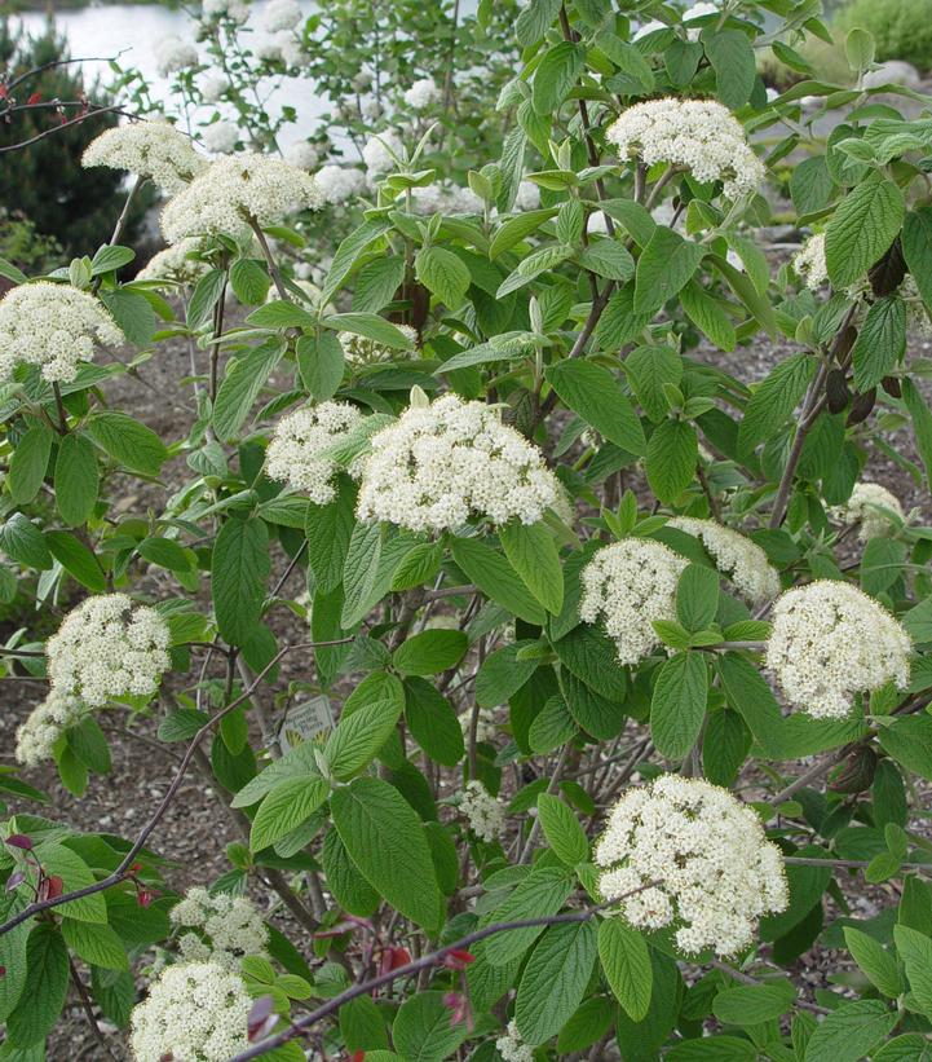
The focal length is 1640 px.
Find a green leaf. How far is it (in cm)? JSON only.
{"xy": [388, 847], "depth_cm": 78.1}
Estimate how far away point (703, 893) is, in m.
0.739
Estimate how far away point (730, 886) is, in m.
0.745
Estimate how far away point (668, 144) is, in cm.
85.6
